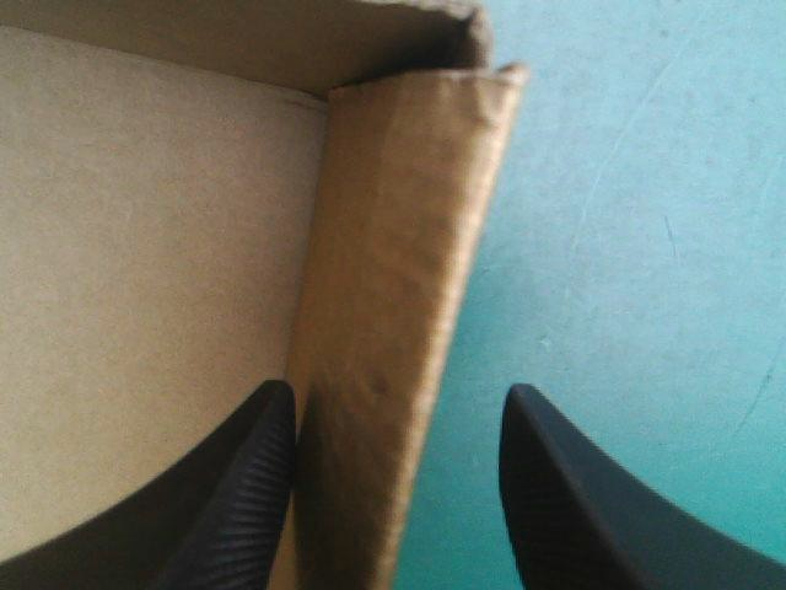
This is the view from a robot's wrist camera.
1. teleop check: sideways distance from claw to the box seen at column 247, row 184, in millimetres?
left by 39 millimetres
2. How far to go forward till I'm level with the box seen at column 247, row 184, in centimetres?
approx. 5.3 centimetres
